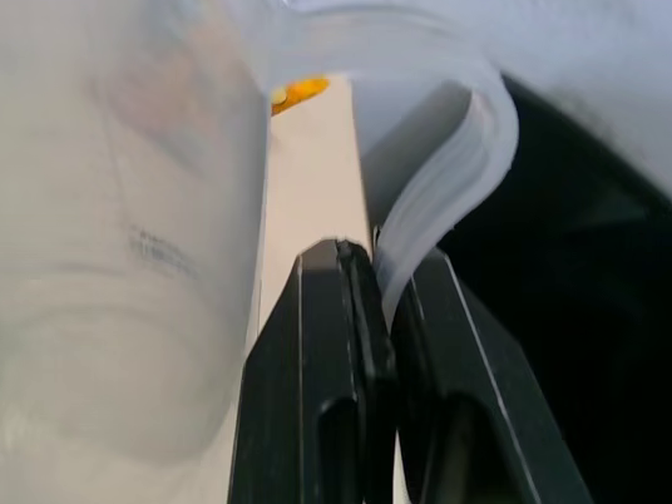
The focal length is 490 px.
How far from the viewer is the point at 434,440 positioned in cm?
6.1

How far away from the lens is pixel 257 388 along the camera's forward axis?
0.059 metres

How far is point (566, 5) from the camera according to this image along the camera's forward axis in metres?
0.593

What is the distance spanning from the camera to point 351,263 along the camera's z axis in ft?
0.240

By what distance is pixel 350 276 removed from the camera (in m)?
0.071

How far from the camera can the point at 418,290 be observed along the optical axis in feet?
0.221

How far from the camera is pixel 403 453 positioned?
0.065 m
